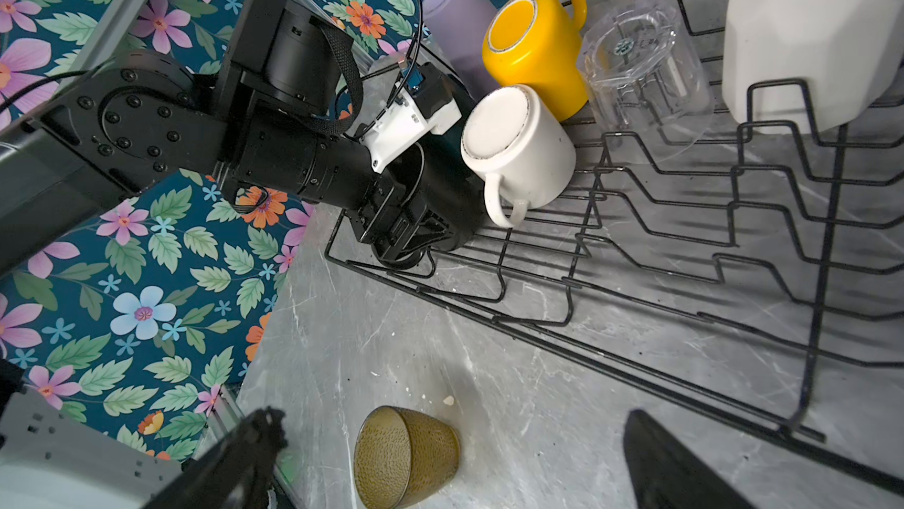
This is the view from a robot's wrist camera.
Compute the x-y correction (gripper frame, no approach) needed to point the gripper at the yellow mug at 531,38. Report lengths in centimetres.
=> right 7.7 centimetres, up 8.6 centimetres
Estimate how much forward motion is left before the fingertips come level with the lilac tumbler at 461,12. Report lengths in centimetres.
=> ~35.3 centimetres
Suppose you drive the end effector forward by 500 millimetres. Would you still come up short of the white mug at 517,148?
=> no
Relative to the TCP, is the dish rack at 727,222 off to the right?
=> yes
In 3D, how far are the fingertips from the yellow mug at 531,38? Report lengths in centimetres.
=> ~29.2 centimetres
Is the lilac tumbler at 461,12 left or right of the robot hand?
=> right
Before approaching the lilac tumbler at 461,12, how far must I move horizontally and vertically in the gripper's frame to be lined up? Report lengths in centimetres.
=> right 2.2 centimetres, up 10.8 centimetres
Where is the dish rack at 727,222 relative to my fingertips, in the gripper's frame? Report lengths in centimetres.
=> right 21.6 centimetres, down 3.0 centimetres, forward 17.5 centimetres
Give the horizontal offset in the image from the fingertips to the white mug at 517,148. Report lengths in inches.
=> right 2.5 inches
